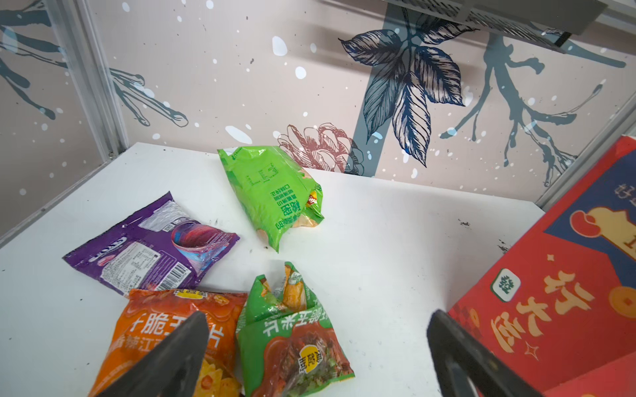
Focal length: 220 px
The scene depth at point column 149, row 314 is 0.202 m.
The picture puts point column 552, row 186 at a depth of 0.680 m.
Seen from the camera, point column 485, row 197 lies at a depth of 0.657 m.
Point column 432, row 275 is at a depth of 0.389 m.
The scene depth at point column 76, row 228 is 0.322 m.
The distance between the lens and point column 160, row 81 is 0.468 m.
The distance from the camera to point column 122, row 277 comes out to 0.257 m.
The vector from point column 485, row 197 to point column 122, row 277 has a length of 0.827 m.
